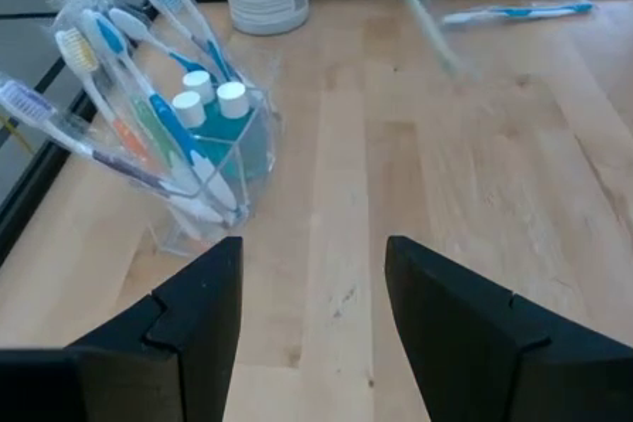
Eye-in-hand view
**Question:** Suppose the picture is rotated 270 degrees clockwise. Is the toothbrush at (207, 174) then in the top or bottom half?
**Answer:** bottom

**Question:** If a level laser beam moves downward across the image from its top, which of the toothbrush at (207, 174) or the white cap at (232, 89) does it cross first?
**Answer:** the white cap

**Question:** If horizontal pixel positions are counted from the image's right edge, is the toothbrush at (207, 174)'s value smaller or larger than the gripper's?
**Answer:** larger

